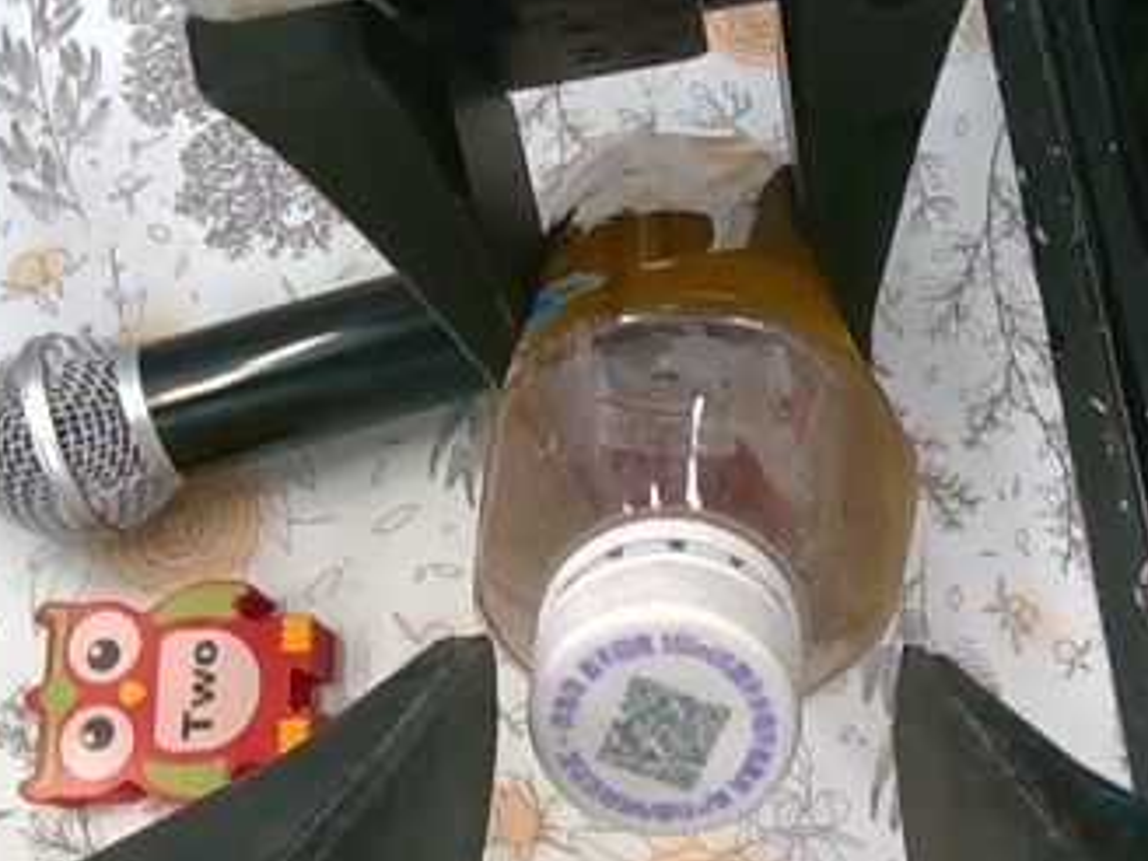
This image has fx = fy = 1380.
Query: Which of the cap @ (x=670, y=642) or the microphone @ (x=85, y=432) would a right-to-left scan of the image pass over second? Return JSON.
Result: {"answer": "the microphone"}
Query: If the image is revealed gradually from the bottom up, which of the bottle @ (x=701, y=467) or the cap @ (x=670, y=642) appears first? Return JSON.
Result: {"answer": "the cap"}
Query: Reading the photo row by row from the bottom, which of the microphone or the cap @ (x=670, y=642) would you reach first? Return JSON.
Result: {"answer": "the cap"}
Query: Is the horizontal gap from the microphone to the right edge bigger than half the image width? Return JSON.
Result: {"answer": "yes"}
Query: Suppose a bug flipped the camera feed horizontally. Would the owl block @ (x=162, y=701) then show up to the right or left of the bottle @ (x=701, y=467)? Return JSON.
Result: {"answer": "right"}
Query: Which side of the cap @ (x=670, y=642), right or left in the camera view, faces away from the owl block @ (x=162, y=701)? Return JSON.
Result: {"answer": "right"}
